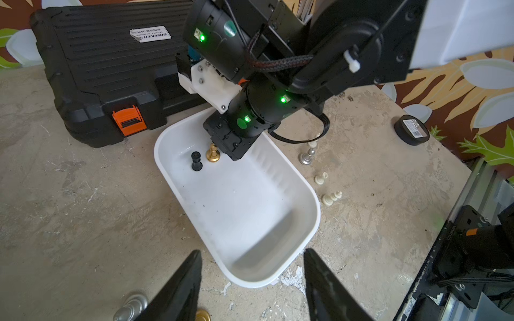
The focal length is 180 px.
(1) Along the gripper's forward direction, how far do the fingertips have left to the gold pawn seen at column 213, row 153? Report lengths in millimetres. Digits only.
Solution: 226
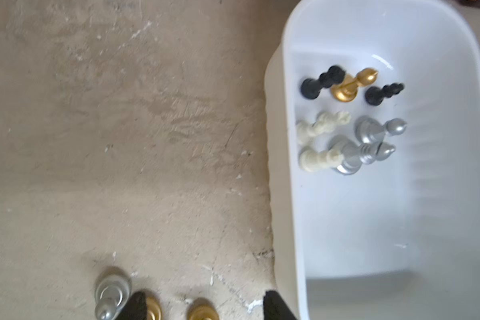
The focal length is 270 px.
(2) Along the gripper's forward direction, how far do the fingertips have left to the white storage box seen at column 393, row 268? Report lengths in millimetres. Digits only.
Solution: 113
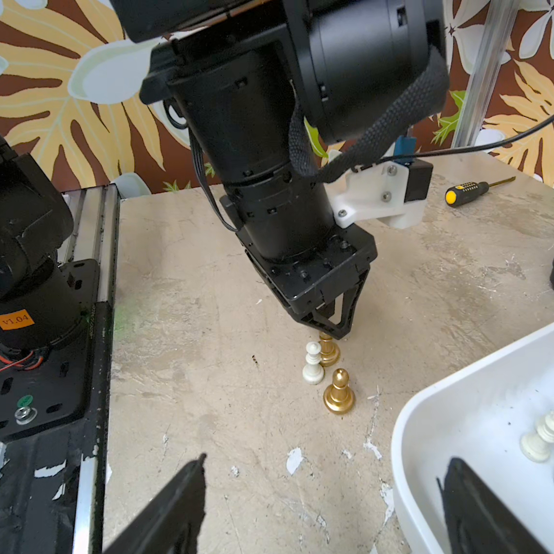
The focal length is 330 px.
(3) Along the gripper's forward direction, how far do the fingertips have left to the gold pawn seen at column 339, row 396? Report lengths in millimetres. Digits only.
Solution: 139
